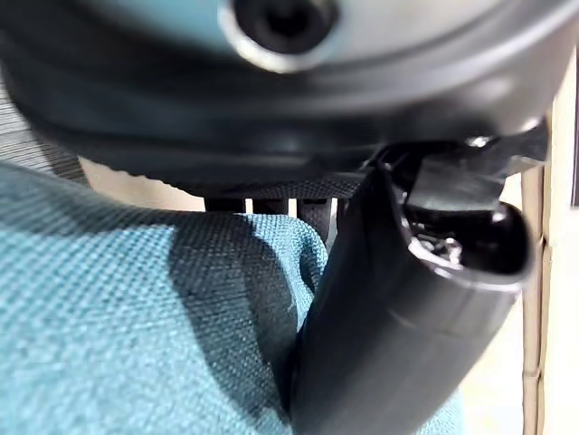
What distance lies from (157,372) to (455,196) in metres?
0.081

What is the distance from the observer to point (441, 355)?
6.6 centimetres

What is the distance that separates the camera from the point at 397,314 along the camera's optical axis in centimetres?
6.4

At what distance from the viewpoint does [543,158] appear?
2.67 inches

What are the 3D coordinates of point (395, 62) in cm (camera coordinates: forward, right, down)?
(4.8, 1.6, -2.9)

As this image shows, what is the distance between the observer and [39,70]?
0.047 m

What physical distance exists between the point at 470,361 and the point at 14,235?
0.334ft

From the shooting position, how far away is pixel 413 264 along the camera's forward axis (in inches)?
2.34

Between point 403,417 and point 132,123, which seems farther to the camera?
point 403,417

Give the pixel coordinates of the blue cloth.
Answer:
(127,326)

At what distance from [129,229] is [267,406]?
0.182 ft

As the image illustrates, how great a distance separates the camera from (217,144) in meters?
0.059

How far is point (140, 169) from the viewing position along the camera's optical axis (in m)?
0.067

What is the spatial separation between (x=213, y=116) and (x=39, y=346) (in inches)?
2.01

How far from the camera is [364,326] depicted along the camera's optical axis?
70 millimetres

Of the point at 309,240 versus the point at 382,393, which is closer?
the point at 382,393

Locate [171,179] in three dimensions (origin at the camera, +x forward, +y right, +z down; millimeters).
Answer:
(72, -34, -13)
